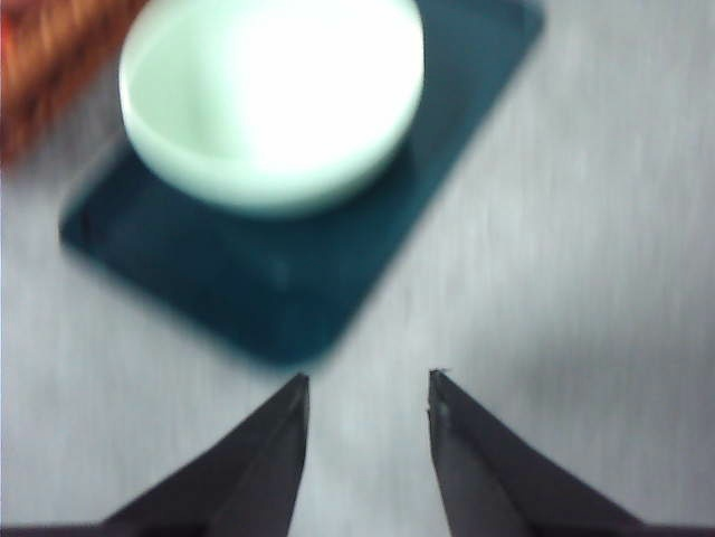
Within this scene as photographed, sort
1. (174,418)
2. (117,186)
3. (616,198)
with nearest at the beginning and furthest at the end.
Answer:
(174,418)
(616,198)
(117,186)

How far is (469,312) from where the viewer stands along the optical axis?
23.7 centimetres

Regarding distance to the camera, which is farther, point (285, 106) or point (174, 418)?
point (285, 106)

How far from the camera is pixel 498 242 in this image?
0.249m

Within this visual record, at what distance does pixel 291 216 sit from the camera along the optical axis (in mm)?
259

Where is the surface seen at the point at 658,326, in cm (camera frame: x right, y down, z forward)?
(13.1, 2.7, 22.8)

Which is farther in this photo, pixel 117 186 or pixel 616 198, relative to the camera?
pixel 117 186

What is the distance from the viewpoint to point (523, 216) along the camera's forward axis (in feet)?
0.829

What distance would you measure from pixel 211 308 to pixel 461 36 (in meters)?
0.206

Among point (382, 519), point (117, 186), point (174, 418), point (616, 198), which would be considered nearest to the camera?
point (382, 519)

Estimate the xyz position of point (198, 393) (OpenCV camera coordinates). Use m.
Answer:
(-0.077, 0.058, 0.232)

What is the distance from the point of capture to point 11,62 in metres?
0.235

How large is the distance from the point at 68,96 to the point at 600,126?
0.298 metres

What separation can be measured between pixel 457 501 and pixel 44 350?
0.229 meters

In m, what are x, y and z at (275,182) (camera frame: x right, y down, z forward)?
(-0.036, -0.033, 0.199)

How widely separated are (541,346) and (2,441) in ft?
0.821

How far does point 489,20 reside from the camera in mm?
295

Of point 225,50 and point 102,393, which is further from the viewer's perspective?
point 225,50

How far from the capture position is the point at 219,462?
8.3 centimetres

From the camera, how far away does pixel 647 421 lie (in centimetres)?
21.4

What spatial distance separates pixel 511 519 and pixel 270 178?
0.157 metres

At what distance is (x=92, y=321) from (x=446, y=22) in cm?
25.3

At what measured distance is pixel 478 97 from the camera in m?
0.273
